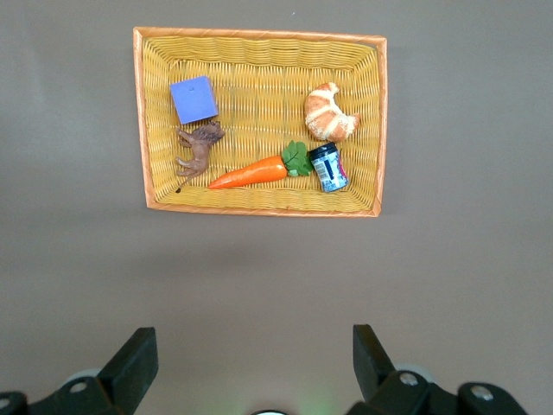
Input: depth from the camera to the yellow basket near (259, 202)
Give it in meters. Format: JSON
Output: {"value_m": 0.577}
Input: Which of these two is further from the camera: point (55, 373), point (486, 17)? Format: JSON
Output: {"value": "point (55, 373)"}
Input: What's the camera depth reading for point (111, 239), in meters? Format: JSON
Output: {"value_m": 0.618}
